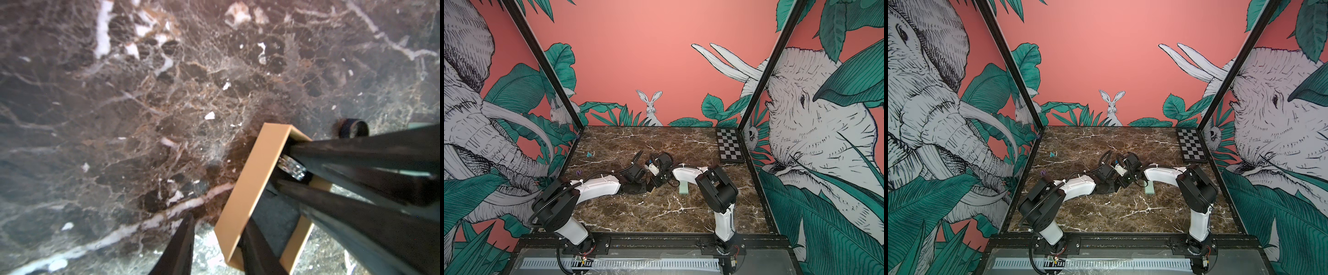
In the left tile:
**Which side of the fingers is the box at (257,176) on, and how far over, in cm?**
2.4 centimetres to the right

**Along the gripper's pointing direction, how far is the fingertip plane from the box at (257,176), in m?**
0.006 metres

